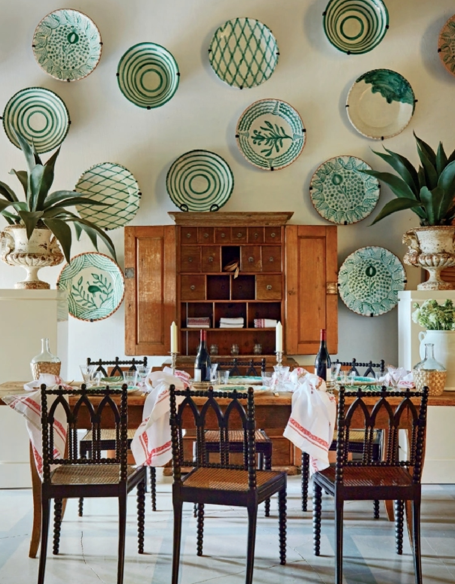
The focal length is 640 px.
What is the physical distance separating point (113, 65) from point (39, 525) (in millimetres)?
3640

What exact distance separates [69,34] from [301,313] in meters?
2.90

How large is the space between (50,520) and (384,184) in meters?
3.51

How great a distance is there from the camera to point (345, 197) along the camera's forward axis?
5.13 meters

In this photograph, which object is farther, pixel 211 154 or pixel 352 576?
pixel 211 154

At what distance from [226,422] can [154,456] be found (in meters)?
0.46

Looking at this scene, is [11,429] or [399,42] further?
[399,42]

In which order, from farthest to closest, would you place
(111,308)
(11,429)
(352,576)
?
(111,308) > (11,429) > (352,576)

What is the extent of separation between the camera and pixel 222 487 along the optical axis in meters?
2.51

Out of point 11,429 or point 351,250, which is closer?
point 11,429

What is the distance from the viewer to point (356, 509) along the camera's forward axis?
11.9 feet

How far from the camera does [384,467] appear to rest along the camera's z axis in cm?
278

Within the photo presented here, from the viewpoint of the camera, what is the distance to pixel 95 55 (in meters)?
5.09

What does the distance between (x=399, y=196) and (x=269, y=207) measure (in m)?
1.06

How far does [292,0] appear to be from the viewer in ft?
16.9

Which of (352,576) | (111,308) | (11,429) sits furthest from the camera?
(111,308)

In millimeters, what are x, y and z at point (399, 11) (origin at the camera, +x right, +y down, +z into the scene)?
(1400, -2280, 5164)

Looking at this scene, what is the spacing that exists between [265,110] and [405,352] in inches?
87.1

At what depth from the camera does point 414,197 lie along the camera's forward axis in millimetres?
4477

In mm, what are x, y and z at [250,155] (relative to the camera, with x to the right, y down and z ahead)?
(184, -1099, 5129)

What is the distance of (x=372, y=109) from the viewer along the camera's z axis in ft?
16.9

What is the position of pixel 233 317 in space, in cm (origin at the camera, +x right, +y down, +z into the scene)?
(4, 20, 499)

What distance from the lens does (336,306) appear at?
471 centimetres
